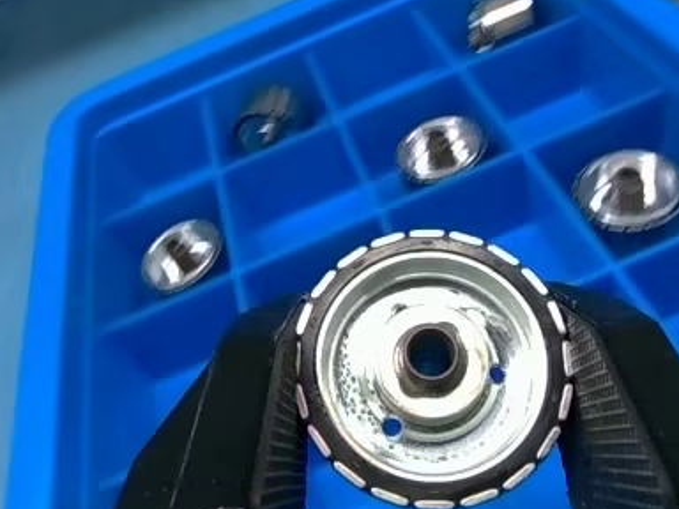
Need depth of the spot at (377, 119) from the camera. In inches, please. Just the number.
10.0
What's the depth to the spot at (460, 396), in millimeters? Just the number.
87
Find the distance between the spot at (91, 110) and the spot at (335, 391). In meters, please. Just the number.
0.218
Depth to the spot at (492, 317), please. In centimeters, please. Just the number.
9.0
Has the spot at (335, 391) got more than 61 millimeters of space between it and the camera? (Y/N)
Y
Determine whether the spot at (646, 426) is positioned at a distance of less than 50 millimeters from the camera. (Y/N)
N
